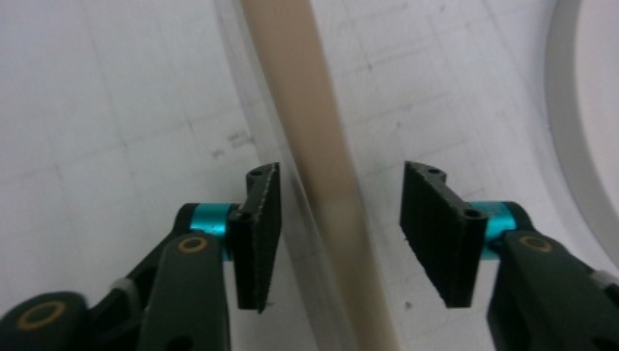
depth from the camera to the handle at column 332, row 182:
112 mm
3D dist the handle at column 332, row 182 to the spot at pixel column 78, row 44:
105 mm
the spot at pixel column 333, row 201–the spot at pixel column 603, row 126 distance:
98 mm
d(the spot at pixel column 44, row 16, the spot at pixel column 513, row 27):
179 mm
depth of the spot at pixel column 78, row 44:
115 mm
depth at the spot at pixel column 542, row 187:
119 mm
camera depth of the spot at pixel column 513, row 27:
126 mm
